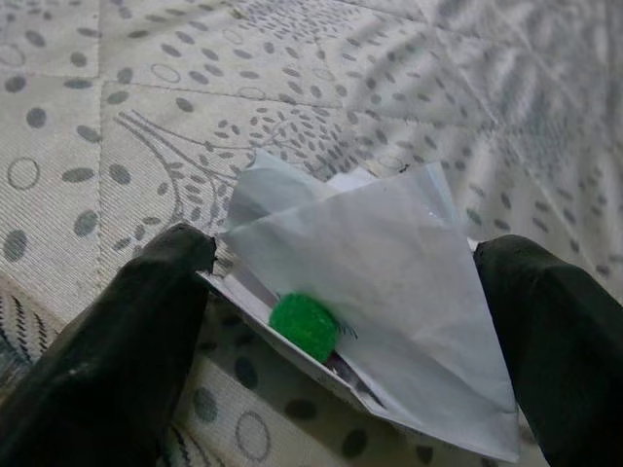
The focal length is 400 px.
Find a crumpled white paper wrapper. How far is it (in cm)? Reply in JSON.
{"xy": [380, 291], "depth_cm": 8.1}
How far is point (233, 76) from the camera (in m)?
0.146
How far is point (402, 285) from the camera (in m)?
0.079
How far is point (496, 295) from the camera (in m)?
0.083
